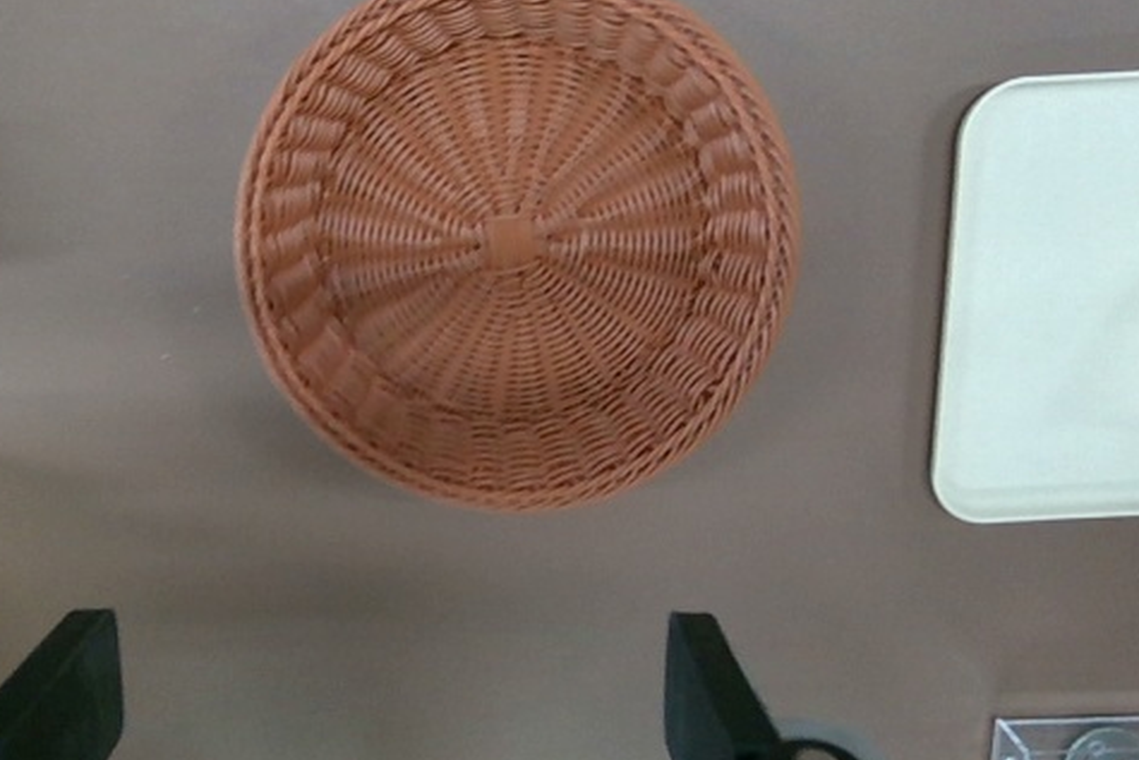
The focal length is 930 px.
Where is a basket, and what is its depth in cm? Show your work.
Location: (519, 197)
Edge pixels: (238, 233), (794, 233)
Span in the image = 794 - 238 = 556 px
Actual span ≈ 28.8 cm
Distance from the camera = focal length × actual span / span in the image = 930 × 28.8 / 556 = 48.2 cm
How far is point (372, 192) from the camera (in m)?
0.523
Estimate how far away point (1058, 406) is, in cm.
55.7
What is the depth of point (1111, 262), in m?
0.535
